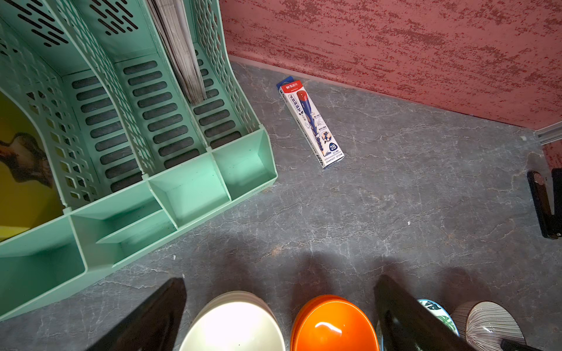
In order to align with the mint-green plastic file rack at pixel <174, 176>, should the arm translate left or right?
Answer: left
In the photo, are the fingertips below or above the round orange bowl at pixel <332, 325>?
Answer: above
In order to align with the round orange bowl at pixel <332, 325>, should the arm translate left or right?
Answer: right
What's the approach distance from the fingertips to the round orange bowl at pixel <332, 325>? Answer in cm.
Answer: 9.5
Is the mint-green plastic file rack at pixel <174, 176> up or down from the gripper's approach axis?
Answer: down
